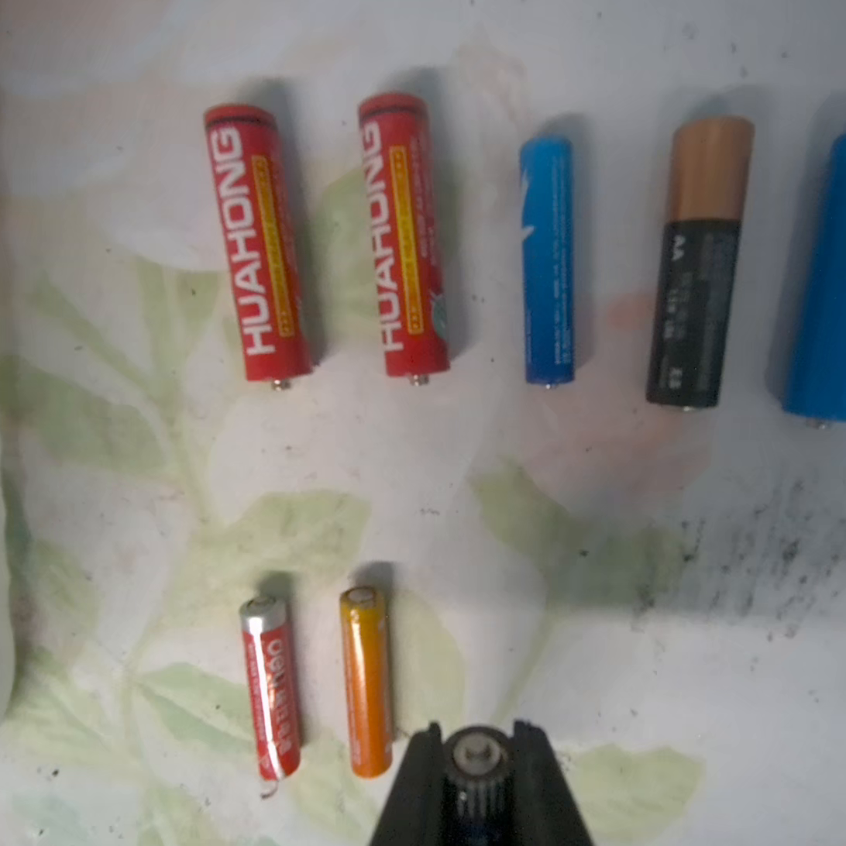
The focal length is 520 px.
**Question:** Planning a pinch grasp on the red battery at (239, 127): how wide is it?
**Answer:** 0.5 inches

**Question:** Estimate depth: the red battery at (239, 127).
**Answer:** 3.8 inches

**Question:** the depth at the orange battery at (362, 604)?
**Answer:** 4.7 inches

